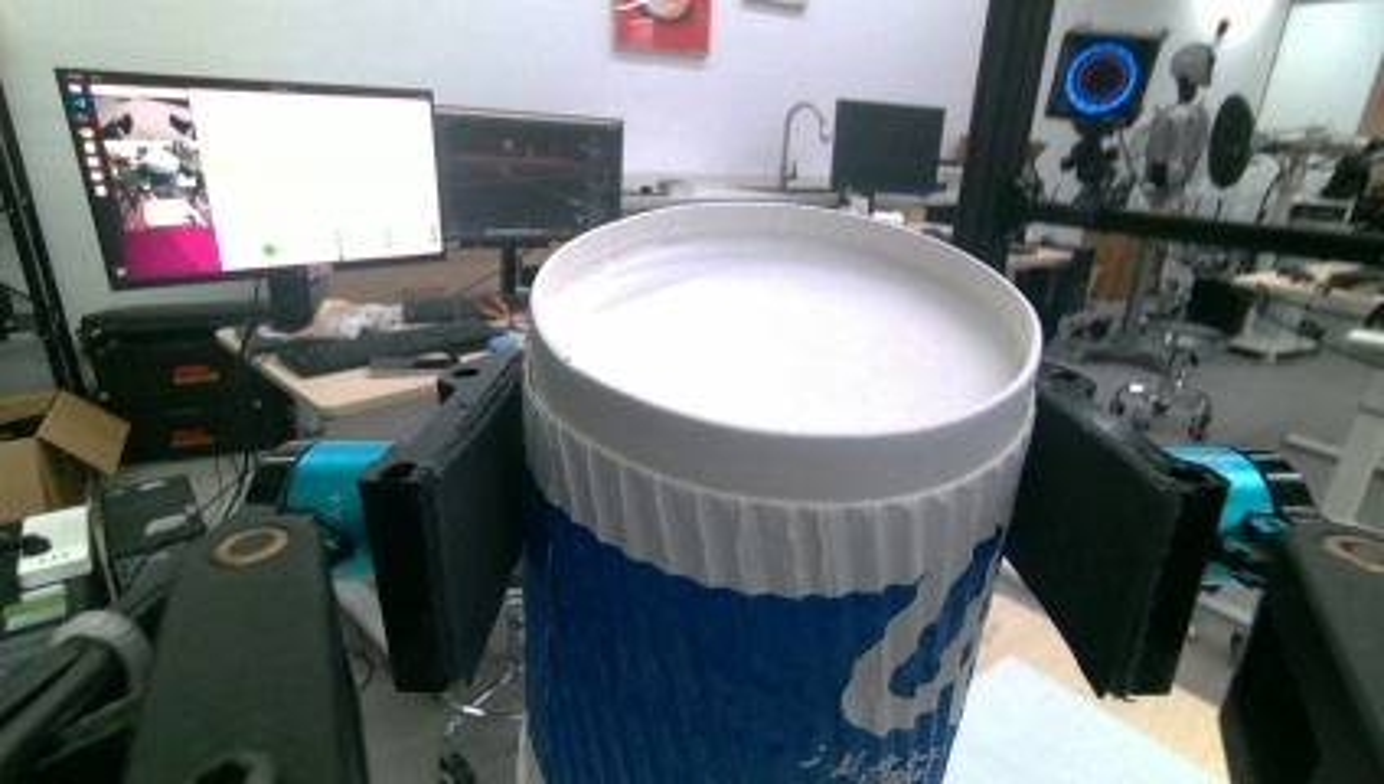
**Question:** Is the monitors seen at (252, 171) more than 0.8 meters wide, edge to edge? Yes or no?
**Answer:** no

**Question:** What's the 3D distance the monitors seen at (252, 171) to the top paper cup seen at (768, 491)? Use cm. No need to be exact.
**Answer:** Estimated: 157 centimeters.

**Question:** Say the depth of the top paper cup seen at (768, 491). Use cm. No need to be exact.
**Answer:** Looks like 7 centimeters.

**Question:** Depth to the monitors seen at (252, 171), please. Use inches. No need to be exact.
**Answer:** The camera is 52 inches from the monitors seen at (252, 171).

